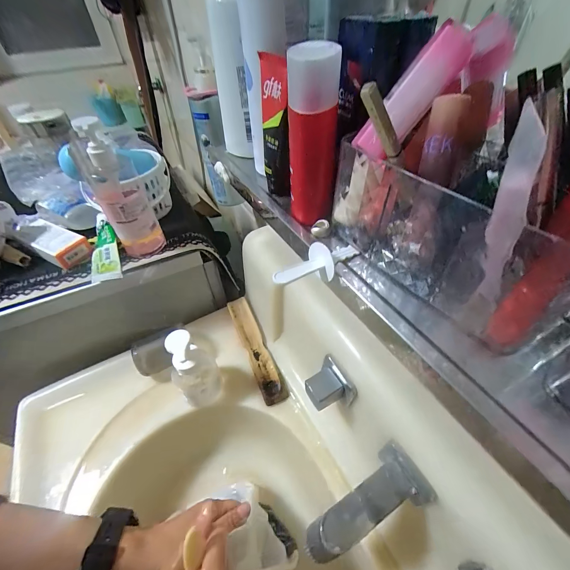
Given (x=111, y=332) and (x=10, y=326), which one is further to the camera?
(x=111, y=332)

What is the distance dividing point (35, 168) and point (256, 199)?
0.785 meters

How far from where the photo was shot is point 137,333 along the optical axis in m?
0.548

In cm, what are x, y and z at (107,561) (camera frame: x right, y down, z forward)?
(-15.9, 24.7, 25.4)

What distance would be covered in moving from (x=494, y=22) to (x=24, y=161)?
993 millimetres

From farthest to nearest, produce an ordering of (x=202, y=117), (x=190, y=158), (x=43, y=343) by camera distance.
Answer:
(x=190, y=158) > (x=43, y=343) > (x=202, y=117)

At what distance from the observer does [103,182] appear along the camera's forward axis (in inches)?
16.02

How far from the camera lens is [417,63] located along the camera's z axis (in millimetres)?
157

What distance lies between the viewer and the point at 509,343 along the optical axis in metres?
0.155

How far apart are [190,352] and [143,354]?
0.470 feet

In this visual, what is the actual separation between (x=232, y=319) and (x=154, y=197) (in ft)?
0.873

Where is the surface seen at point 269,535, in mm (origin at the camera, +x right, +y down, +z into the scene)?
(-23, 372, 422)

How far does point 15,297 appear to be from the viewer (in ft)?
1.393

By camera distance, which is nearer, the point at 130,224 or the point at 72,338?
the point at 130,224

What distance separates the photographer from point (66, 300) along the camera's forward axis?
1.451ft

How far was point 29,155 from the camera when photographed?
74.1 cm

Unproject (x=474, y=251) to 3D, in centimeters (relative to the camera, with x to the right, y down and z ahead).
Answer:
(9.5, -1.7, 14.3)

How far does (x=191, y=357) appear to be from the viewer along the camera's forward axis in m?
0.414

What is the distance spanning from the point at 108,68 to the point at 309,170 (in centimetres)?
161.2

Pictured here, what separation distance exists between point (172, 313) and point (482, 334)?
0.515 meters

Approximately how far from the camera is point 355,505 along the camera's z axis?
0.283 metres

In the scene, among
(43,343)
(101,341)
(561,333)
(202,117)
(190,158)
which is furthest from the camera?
(190,158)

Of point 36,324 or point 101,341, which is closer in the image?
point 36,324
